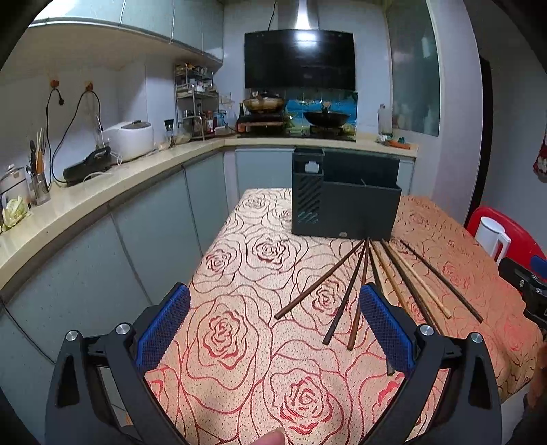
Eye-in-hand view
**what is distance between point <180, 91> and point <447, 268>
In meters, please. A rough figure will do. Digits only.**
1.66

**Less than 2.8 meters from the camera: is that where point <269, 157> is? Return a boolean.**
True

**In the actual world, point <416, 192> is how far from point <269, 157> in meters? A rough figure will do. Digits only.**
0.92

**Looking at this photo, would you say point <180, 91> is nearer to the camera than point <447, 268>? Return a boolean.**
False

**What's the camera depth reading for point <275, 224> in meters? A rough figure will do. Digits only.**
0.47

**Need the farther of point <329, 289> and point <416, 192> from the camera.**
point <416, 192>

